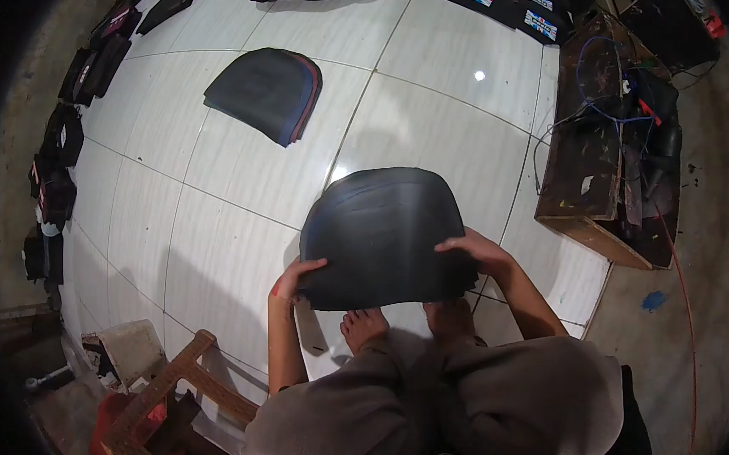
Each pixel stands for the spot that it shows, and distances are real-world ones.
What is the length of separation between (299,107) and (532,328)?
64.2 centimetres

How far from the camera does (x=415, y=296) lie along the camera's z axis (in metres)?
0.482

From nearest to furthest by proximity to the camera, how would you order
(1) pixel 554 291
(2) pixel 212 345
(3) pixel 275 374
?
(3) pixel 275 374
(1) pixel 554 291
(2) pixel 212 345

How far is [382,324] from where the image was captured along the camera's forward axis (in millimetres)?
527

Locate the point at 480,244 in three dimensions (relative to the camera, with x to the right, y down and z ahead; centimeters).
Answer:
(19.2, 2.8, 40.3)

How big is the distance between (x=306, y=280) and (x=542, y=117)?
67.1 cm

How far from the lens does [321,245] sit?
0.486 metres

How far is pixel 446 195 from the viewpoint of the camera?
0.462m

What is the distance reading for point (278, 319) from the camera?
43.4 centimetres

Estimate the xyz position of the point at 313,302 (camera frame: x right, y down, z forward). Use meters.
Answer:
(-0.100, 0.145, 0.489)

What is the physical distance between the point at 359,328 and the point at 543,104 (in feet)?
2.346

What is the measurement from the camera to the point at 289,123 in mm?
534

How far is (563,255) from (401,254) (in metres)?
0.419

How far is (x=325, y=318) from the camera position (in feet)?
1.809

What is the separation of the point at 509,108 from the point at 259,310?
30.33 inches

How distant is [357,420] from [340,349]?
1.386 feet

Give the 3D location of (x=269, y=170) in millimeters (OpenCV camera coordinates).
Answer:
(-215, -128, 552)

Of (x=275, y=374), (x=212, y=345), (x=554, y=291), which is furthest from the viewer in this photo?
(x=212, y=345)

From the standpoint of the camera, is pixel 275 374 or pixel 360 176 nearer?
pixel 275 374

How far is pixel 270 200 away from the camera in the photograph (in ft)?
1.827

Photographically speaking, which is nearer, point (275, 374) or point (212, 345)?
point (275, 374)

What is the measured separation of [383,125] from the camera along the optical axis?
0.529 meters

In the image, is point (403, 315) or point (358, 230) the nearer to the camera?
point (358, 230)
